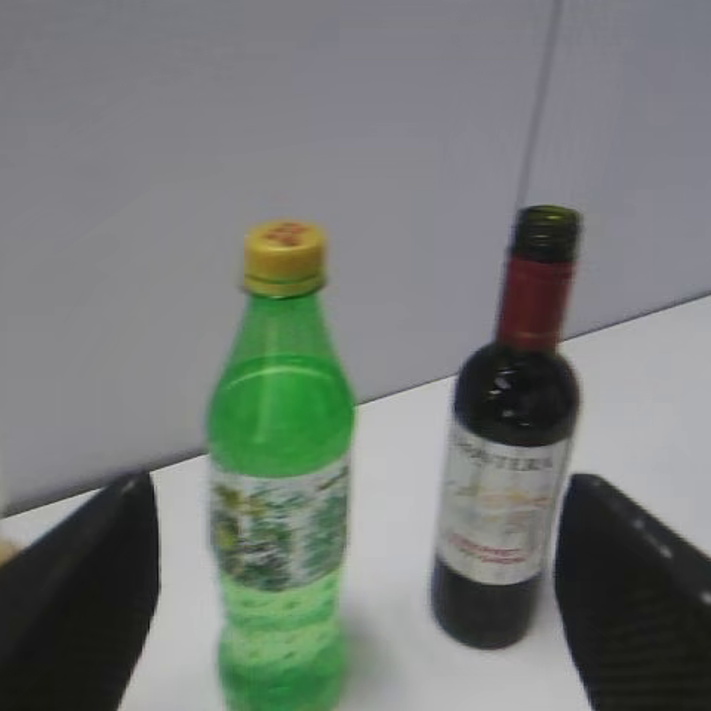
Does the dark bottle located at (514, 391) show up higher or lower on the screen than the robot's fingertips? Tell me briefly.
In the picture, the dark bottle located at (514, 391) appears higher than the robot's fingertips.

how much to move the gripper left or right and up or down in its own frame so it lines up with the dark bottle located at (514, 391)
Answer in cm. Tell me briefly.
The gripper should go 7.1 centimeters right and 6.1 centimeters down.

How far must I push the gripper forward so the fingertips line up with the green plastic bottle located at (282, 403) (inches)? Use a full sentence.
Counting only the direction the gripper points, the green plastic bottle located at (282, 403) is ahead of the jaw tips by 5.2 inches.

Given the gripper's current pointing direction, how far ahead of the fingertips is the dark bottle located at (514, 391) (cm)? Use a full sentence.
To be level with the dark bottle located at (514, 391), the gripper must still advance 18.5 centimeters.

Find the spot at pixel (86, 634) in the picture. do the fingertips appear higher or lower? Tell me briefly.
In the picture, the fingertips appear higher than the spot at pixel (86, 634).

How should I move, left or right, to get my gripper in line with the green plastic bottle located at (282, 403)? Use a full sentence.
Relative to the gripper, the green plastic bottle located at (282, 403) is on the left.

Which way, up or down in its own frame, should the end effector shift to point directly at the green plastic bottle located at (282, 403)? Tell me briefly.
Shift down.

